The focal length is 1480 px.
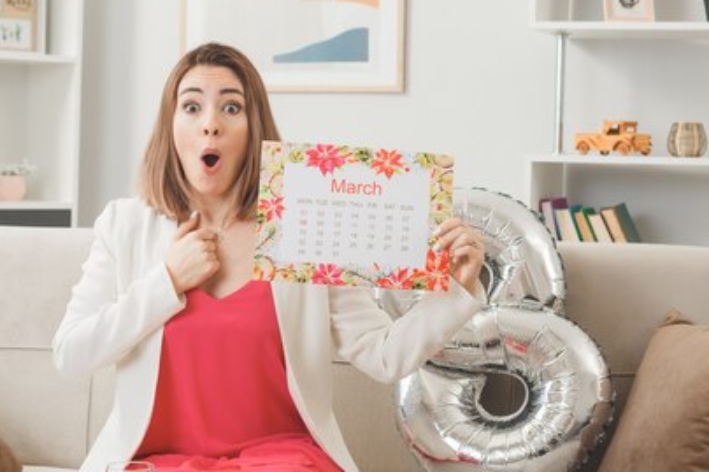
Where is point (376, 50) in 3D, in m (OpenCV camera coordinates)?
(0.07, -0.59, 4.74)

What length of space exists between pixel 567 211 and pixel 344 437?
163 cm

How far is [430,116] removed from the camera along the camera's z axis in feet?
15.4

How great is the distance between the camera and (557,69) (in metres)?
4.36

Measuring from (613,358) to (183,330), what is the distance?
849 millimetres

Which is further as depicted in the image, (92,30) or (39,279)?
(92,30)

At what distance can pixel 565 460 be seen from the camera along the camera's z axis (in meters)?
2.64

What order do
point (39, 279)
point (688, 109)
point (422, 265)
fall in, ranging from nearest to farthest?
point (422, 265) < point (39, 279) < point (688, 109)

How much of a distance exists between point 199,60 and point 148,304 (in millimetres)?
470

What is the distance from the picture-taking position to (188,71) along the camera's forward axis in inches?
104

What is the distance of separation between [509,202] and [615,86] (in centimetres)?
175

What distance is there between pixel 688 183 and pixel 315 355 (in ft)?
7.25

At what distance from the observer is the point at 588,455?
8.71 feet

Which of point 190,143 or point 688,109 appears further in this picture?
point 688,109

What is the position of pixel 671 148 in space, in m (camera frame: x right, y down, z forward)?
(0.90, -0.25, 4.25)

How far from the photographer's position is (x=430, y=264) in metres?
2.39

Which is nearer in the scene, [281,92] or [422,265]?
[422,265]

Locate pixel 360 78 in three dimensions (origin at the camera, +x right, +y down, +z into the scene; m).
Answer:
(0.02, -0.51, 4.76)

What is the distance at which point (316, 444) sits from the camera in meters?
2.52

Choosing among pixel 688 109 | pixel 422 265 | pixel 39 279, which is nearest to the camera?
pixel 422 265

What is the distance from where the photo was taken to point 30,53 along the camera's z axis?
15.7 ft

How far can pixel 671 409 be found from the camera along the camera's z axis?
2.53 metres

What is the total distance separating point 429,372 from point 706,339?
0.49 m
